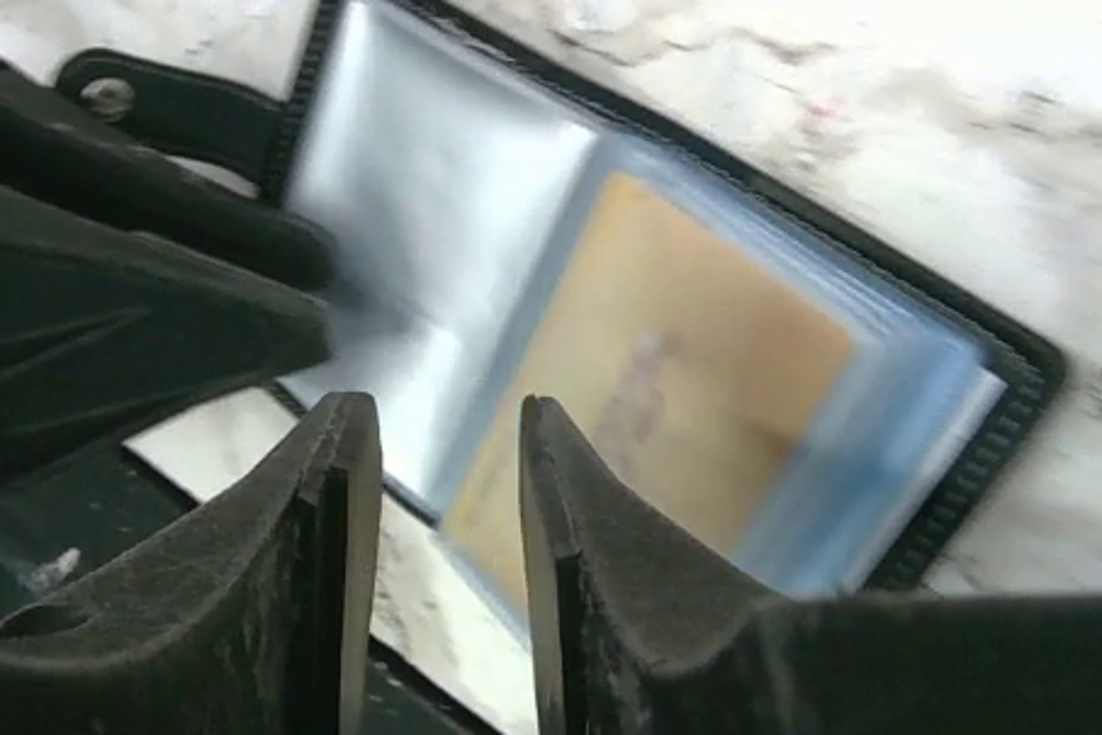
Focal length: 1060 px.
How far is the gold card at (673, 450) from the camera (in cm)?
19.3
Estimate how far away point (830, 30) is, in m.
0.17
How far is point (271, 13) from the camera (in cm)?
24.6
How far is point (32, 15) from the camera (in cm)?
30.2
